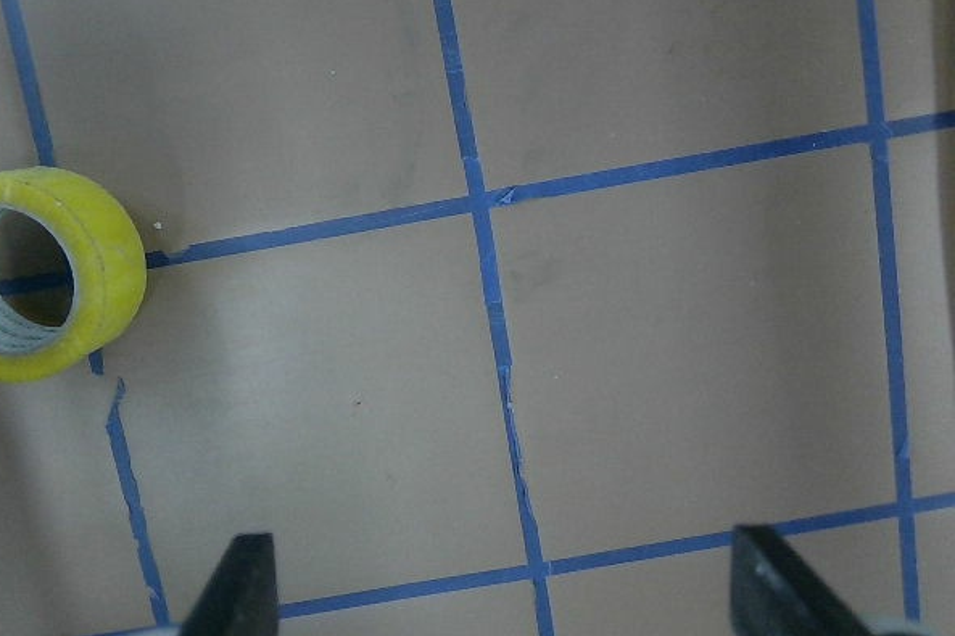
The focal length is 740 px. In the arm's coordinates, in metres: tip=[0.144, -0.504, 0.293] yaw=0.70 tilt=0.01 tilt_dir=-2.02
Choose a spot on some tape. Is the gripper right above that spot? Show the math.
Tape: pixel (8, 348)
Spot straight below the gripper: (468, 323)
Offset right in the image: about -0.255 m
Offset up in the image: about -0.003 m
Image right, in the arm's axes = (cos(yaw), sin(yaw)) = (cos(0.70), sin(0.70)) = (0.765, 0.644)
Image up, in the arm's axes = (-sin(yaw), cos(yaw)) = (-0.644, 0.765)
Move = offset right * image right + offset up * image up = -0.255 * (0.765, 0.644) + (-0.003) * (-0.644, 0.765) = (-0.193, -0.167) m
Target = tip + move = (0.144, -0.504) + (-0.193, -0.167) = (-0.049, -0.671) m
Distance to move = sqrt((-0.193)^2 + (-0.167)^2) = 0.255 m
Lined up (within 0.02 m)? 0.255 >= 0.02, so no
